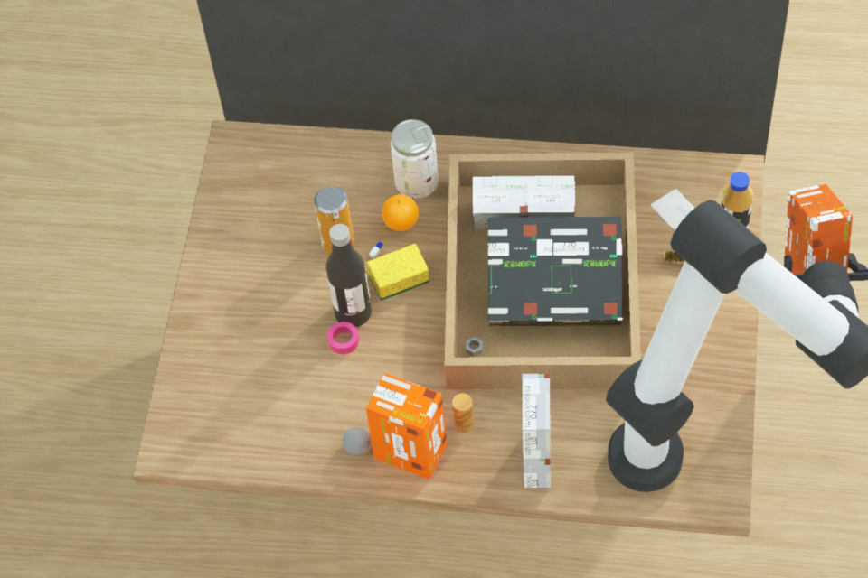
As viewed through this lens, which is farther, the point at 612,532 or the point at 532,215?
the point at 612,532

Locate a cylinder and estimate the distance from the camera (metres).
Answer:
[463, 413], 2.939 metres

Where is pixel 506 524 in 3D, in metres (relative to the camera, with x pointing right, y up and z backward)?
(0.141, -0.455, -3.745)

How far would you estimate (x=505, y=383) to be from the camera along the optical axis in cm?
301.6

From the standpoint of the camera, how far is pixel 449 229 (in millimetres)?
3106

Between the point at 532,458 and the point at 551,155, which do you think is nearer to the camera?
the point at 532,458

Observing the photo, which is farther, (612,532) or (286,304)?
(612,532)

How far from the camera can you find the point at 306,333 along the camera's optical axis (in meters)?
3.105

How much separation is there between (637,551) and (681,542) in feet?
0.280

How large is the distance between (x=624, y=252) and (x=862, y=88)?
1.329 metres

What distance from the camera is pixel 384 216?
3171 millimetres

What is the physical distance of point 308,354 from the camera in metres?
3.084

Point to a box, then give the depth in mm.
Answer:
[536,430], 2780 mm

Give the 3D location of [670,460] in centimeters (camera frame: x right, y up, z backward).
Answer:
(35.5, -25.7, -291.1)

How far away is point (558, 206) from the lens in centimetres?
308.6

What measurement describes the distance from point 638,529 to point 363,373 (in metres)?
0.897

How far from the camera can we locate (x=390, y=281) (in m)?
3.102

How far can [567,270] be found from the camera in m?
3.031

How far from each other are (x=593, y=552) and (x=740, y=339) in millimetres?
795
